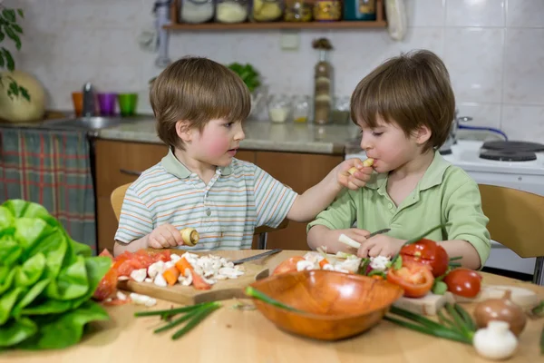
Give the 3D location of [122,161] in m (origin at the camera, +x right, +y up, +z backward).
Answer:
(-0.67, 0.09, -2.94)

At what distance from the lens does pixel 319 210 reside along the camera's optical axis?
1.73m

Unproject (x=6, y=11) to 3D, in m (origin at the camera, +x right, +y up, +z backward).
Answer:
(-1.27, 0.81, -3.12)

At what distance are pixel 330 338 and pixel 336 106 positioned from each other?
230 cm

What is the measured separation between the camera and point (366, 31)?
312cm

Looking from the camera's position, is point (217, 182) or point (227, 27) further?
point (227, 27)

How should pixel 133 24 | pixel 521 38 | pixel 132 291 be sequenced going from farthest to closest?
pixel 133 24
pixel 521 38
pixel 132 291

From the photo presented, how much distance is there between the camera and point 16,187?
310cm

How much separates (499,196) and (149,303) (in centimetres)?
100

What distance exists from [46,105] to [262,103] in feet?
4.30

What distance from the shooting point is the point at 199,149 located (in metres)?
1.71

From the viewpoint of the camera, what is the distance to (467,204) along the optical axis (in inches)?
60.2

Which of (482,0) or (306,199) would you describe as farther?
(482,0)

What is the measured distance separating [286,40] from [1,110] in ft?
4.77

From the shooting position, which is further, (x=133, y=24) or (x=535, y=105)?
(x=133, y=24)

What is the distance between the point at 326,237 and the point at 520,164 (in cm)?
118

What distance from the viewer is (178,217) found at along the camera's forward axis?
172cm

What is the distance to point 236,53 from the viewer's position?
336 cm

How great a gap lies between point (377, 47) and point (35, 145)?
168cm

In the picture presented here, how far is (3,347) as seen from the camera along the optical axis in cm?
98

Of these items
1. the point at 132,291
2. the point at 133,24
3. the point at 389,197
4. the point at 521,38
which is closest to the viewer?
the point at 132,291

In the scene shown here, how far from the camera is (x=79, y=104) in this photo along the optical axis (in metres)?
3.56

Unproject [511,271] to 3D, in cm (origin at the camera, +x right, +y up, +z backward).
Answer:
(97, -36, -262)
